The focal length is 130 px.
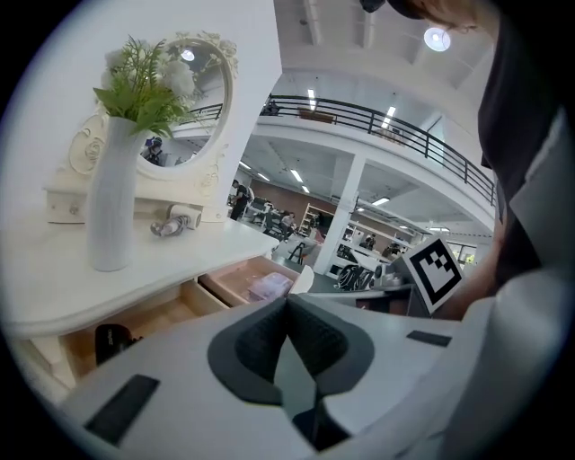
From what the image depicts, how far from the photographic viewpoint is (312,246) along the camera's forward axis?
2.756m

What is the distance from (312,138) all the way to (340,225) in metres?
1.767

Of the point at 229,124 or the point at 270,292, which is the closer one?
the point at 270,292

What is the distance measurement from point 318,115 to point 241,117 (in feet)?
9.348

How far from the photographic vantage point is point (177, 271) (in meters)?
0.213

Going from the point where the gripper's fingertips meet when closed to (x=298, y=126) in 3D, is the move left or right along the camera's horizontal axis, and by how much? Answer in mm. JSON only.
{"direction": "right", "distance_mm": 256}

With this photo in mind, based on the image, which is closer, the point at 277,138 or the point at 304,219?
the point at 277,138

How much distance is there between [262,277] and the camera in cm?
57.2

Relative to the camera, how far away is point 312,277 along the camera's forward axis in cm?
55.7

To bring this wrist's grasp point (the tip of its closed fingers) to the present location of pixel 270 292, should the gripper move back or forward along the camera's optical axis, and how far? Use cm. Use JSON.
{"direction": "forward", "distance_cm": 28.3}

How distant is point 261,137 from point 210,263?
3426mm

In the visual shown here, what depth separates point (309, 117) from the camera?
2.588 m

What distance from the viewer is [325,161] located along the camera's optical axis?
3.296m

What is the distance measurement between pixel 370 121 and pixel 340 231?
2395 millimetres

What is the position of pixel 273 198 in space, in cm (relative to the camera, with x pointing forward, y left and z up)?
(563.1, 51.6, 119.3)

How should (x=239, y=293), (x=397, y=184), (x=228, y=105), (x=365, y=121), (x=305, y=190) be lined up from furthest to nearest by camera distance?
(x=305, y=190), (x=397, y=184), (x=365, y=121), (x=228, y=105), (x=239, y=293)

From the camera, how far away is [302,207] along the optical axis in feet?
17.688

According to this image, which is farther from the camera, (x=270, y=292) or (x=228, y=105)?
(x=228, y=105)

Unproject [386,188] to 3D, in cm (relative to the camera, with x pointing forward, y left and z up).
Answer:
(312.0, -275.7, 103.9)

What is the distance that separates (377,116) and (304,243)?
3.306 metres

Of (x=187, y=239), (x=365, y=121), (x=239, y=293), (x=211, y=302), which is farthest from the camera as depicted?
(x=365, y=121)

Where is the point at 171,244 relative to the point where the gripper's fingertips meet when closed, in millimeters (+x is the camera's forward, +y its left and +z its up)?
(176, 303, 5)

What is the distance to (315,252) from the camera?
8.785 feet

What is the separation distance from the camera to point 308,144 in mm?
2467

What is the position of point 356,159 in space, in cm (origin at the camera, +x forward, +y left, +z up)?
(214.4, -127.6, 121.2)

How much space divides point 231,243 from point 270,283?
20.2 centimetres

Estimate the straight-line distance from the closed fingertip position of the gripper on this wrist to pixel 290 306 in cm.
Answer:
1.9
